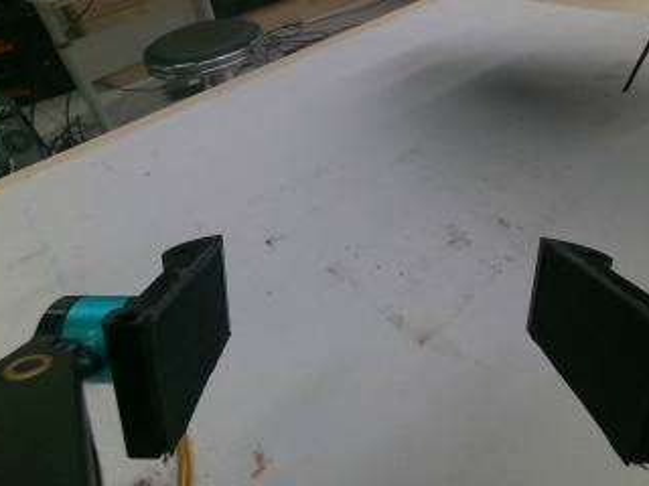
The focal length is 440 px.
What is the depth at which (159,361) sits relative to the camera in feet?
0.234

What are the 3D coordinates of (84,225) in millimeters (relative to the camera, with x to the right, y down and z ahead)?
(-182, -13, 337)

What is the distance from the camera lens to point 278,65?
51.7 centimetres

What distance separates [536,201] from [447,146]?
0.087 metres

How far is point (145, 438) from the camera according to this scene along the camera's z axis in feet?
0.237

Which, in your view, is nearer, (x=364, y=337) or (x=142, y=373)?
(x=142, y=373)

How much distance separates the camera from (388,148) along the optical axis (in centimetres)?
34.9

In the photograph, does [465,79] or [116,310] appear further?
[465,79]

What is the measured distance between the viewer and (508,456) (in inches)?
6.72

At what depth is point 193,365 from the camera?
8.4cm

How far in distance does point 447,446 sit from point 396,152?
225mm

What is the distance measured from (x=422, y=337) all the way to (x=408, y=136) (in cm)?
19.5

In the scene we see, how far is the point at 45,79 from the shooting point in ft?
8.172

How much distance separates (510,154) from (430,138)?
0.063 meters

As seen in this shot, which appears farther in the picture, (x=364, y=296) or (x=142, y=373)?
(x=364, y=296)

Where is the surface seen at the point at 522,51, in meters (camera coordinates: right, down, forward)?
(0.205, -0.198, 0.447)

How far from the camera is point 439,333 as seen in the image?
0.217m

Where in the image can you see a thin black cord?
(647, 47)
